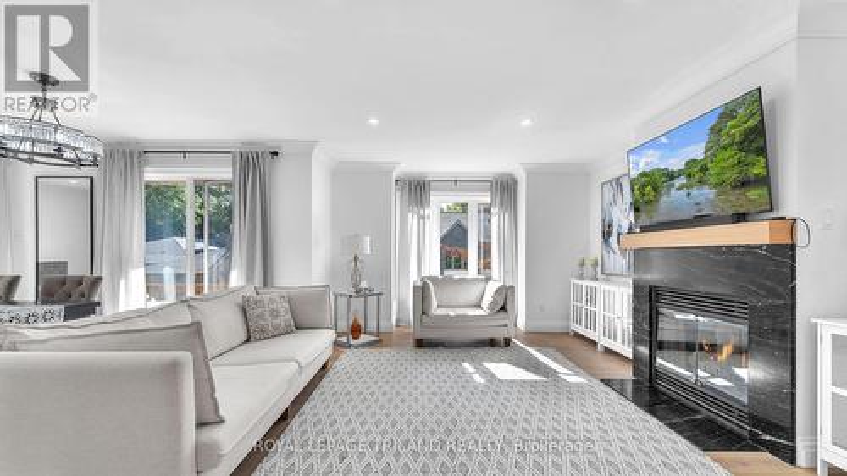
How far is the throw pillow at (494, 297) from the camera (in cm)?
526.6
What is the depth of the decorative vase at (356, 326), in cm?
541.4
